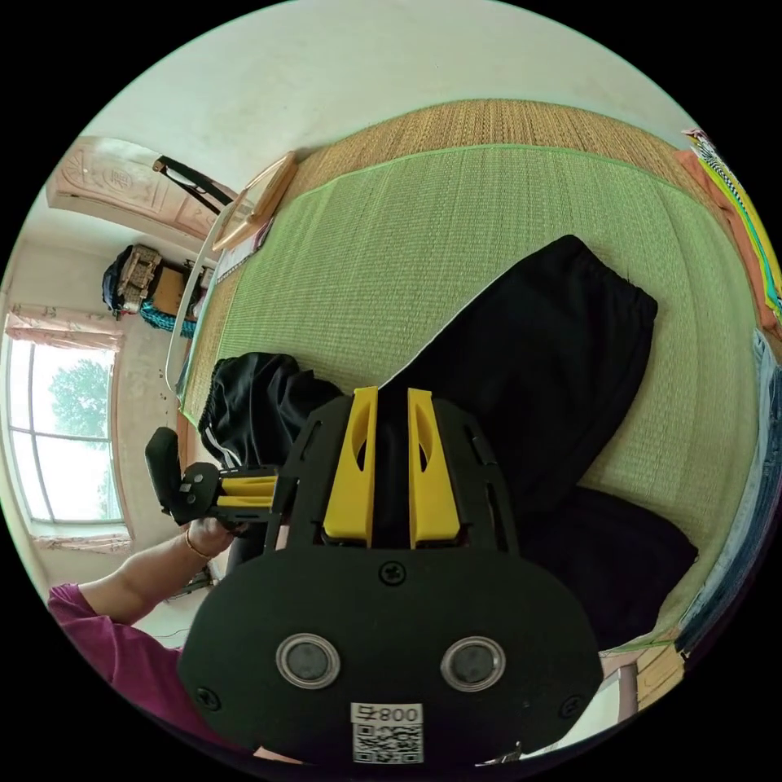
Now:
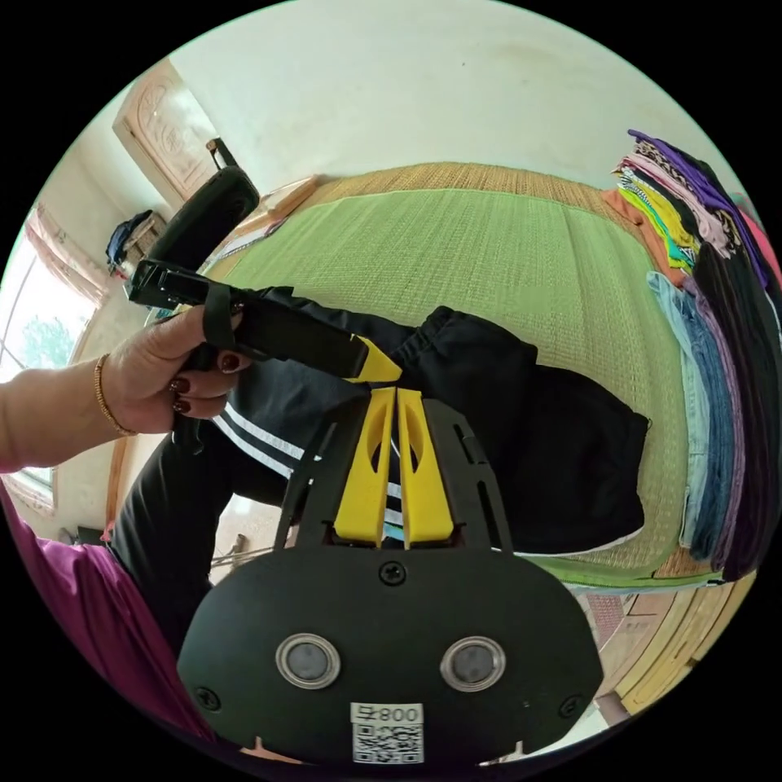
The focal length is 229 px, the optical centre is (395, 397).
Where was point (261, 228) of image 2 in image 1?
[246, 240]
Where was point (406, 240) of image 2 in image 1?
[458, 258]
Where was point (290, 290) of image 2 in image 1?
[314, 376]
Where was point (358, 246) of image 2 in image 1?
[383, 271]
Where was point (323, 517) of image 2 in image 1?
on the gripper
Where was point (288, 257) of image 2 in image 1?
[292, 289]
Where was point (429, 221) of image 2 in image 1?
[483, 213]
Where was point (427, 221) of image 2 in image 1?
[478, 211]
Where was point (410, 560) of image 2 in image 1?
on the gripper
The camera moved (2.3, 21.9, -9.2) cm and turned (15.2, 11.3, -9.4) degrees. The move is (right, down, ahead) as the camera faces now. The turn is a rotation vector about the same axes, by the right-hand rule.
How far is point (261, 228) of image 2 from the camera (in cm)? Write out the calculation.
Match in image 1: (246, 240)
Lens distortion: too large to triangulate
Estimated depth: about 64.8 cm
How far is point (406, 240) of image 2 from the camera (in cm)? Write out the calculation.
Match in image 1: (458, 258)
Lens distortion: too large to triangulate
Estimated depth: about 39.1 cm
